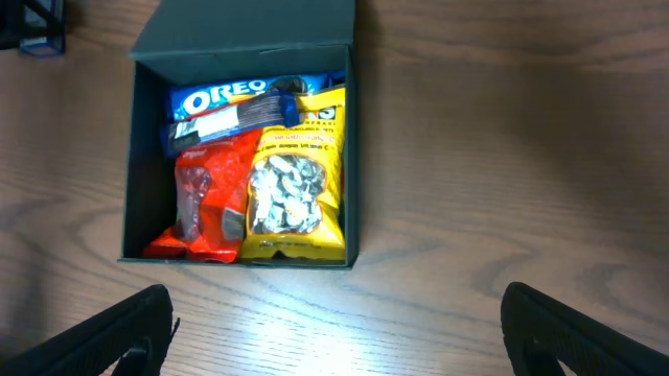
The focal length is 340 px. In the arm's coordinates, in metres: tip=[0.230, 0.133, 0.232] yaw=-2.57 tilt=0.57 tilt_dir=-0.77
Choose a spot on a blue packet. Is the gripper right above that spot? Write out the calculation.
Blue packet: at (199, 98)
Where the gripper would land: (368, 252)
Error right in the image ≈ -0.160 m
Error up in the image ≈ 0.148 m
Image right, in the arm's axes = (cos(yaw), sin(yaw)) = (cos(-2.57), sin(-2.57)) = (-0.841, -0.541)
Image up, in the arm's axes = (-sin(yaw), cos(yaw)) = (0.541, -0.841)
Move = error right × image right + error up × image up = -0.160 × (-0.841, -0.541) + 0.148 × (0.541, -0.841) = (0.215, -0.038) m
Target = tip + move = (0.230, 0.133) + (0.215, -0.038) = (0.445, 0.095) m
Length of the move = √(0.215² + (-0.038)²) = 0.218 m
Lined up (within 0.02 m)? 0.218 ≥ 0.02, so no
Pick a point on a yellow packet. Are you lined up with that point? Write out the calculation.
Yellow packet: at (296, 173)
Where the gripper would land: (368, 252)
Error right in the image ≈ -0.059 m
Error up in the image ≈ 0.070 m
Image right, in the arm's axes = (cos(yaw), sin(yaw)) = (cos(-2.57), sin(-2.57)) = (-0.841, -0.541)
Image up, in the arm's axes = (-sin(yaw), cos(yaw)) = (0.541, -0.841)
Move = error right × image right + error up × image up = -0.059 × (-0.841, -0.541) + 0.070 × (0.541, -0.841) = (0.087, -0.027) m
Target = tip + move = (0.230, 0.133) + (0.087, -0.027) = (0.317, 0.106) m
Length of the move = √(0.087² + (-0.027)²) = 0.091 m
Lined up (within 0.02 m)? 0.091 ≥ 0.02, so no
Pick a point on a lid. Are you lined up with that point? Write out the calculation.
Lid: at (193, 26)
Where the gripper would land: (368, 252)
Error right in the image ≈ -0.150 m
Error up in the image ≈ 0.203 m
Image right, in the arm's axes = (cos(yaw), sin(yaw)) = (cos(-2.57), sin(-2.57)) = (-0.841, -0.541)
Image up, in the arm's axes = (-sin(yaw), cos(yaw)) = (0.541, -0.841)
Move = error right × image right + error up × image up = -0.150 × (-0.841, -0.541) + 0.203 × (0.541, -0.841) = (0.236, -0.090) m
Target = tip + move = (0.230, 0.133) + (0.236, -0.090) = (0.466, 0.043) m
Length of the move = √(0.236² + (-0.090)²) = 0.253 m
Lined up (within 0.02 m)? 0.253 ≥ 0.02, so no
